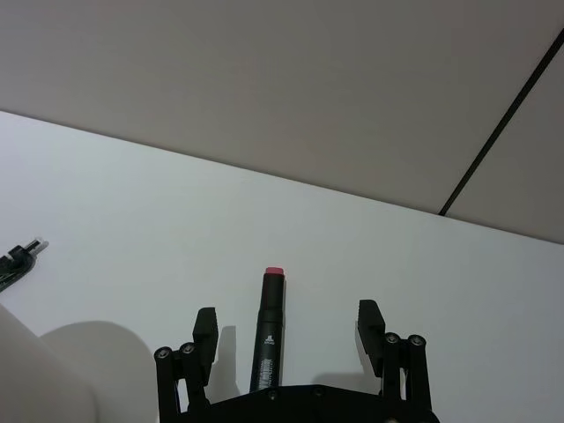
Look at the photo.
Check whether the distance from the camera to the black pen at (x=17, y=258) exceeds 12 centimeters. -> Yep
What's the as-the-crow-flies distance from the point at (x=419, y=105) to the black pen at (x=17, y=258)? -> Close to 27.3 centimeters.
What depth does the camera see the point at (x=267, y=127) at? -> 24.7 centimeters or so.
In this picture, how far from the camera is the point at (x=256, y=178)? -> It's about 28.7 centimeters away.
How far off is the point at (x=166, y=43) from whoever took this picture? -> The camera is 21.6 centimeters from the point at (x=166, y=43).
